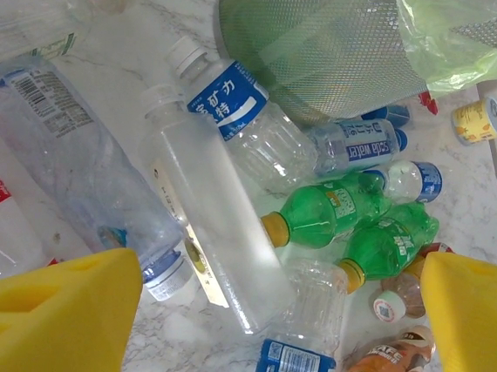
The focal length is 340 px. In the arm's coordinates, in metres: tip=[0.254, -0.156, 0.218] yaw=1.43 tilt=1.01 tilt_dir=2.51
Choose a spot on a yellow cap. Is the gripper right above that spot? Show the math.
Yellow cap: at (275, 226)
Going straight down, the gripper lands at: (116, 270)
Gap right in the picture ~ 0.116 m
Gap up in the picture ~ 0.040 m
Picture right, in the arm's axes = (cos(yaw), sin(yaw)) = (cos(1.43), sin(1.43)) = (0.140, 0.990)
Picture up, in the arm's axes = (-sin(yaw), cos(yaw)) = (-0.990, 0.140)
Move = gap right * picture right + gap up * picture up = 0.116 * (0.140, 0.990) + 0.040 * (-0.990, 0.140) = (-0.023, 0.120) m
Goal = tip + move = (0.254, -0.156) + (-0.023, 0.120) = (0.231, -0.036) m
Length of the move = sqrt((-0.023)**2 + 0.120**2) = 0.122 m
Lined up (within 0.02 m)? 0.122 >= 0.02, so no
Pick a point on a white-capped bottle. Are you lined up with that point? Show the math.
White-capped bottle: at (185, 156)
Going straight down, the gripper lands at: (116, 270)
Gap right in the picture ~ 0.026 m
Gap up in the picture ~ 0.082 m
Picture right, in the arm's axes = (cos(yaw), sin(yaw)) = (cos(1.43), sin(1.43)) = (0.140, 0.990)
Picture up, in the arm's axes = (-sin(yaw), cos(yaw)) = (-0.990, 0.140)
Move = gap right * picture right + gap up * picture up = 0.026 * (0.140, 0.990) + 0.082 * (-0.990, 0.140) = (-0.078, 0.037) m
Goal = tip + move = (0.254, -0.156) + (-0.078, 0.037) = (0.176, -0.119) m
Length of the move = sqrt((-0.078)**2 + 0.037**2) = 0.086 m
Lined up (within 0.02 m)? 0.086 >= 0.02, so no
